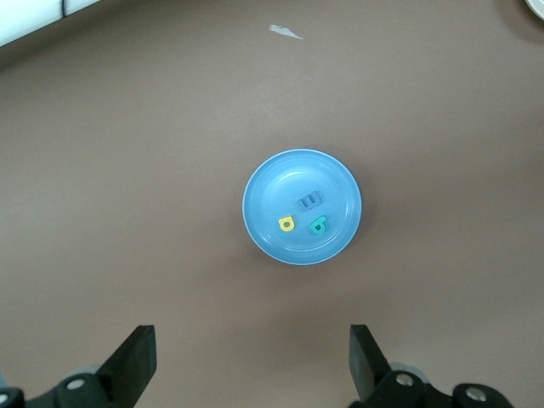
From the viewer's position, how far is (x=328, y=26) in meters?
0.514

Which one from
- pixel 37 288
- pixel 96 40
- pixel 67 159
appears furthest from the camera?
pixel 37 288

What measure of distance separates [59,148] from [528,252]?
2.753 feet

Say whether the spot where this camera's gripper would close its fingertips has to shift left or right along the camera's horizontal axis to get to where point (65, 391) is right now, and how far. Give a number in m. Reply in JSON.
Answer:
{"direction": "left", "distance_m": 0.053}

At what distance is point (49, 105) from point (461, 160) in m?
0.707

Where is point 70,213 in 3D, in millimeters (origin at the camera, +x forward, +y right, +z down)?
(604, -378, 11)

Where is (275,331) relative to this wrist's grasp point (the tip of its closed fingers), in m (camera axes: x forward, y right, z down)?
(0.458, 0.013, 0.171)

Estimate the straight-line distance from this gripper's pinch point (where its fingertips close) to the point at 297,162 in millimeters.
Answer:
413

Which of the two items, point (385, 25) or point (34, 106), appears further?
point (34, 106)

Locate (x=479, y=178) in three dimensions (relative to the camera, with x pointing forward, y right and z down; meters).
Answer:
(0.543, 0.341, -0.049)

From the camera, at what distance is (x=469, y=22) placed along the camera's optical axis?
49.9cm

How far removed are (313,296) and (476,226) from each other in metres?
0.307

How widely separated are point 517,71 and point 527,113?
0.067 m

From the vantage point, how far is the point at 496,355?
60.3 cm

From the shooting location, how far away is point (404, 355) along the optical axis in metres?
0.615

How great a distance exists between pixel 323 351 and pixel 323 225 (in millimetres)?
250

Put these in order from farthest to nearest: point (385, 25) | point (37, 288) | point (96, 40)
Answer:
point (37, 288), point (96, 40), point (385, 25)

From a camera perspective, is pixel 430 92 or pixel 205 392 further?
pixel 205 392

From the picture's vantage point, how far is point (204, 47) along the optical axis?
53.3cm

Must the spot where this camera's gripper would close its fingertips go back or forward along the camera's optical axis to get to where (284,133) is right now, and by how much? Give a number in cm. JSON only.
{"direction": "forward", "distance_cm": 38.6}

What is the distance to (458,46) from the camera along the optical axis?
50.7cm

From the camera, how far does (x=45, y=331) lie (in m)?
0.657

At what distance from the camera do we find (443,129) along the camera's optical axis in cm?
53.2

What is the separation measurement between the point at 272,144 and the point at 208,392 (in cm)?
50.8

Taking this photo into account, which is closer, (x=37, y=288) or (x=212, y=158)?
(x=212, y=158)

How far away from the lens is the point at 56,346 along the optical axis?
26.07 inches

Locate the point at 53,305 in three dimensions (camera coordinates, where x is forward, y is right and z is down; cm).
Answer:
(64.4, -43.6, 19.3)
